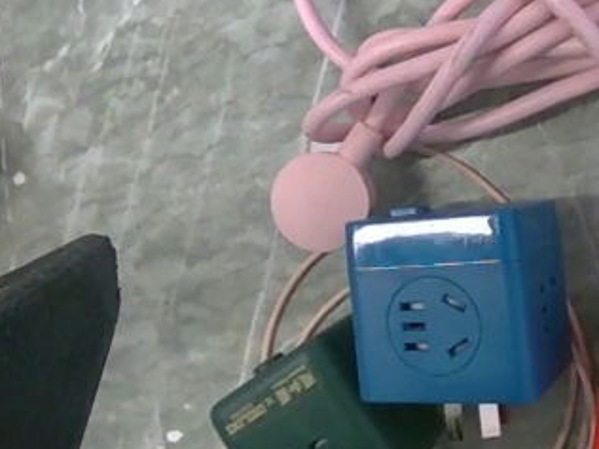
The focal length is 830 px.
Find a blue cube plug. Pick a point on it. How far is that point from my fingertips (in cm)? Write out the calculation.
Where the fingertips would meet: pixel (356, 253), depth ≈ 14.9 cm
Blue cube plug: pixel (459, 315), depth ≈ 25.2 cm
Forward = object depth − fingertip depth = 25.2 − 14.9 = 10.3 cm
Right of the fingertips ≈ 2.8 cm
Down from the fingertips ≈ 3.2 cm
Distance = √(forward² + right² + down²) = √(10.3² + 2.8² + 3.2²) = 11.1 cm
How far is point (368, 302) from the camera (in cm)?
26.5
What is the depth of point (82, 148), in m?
0.38
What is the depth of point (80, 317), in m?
0.13
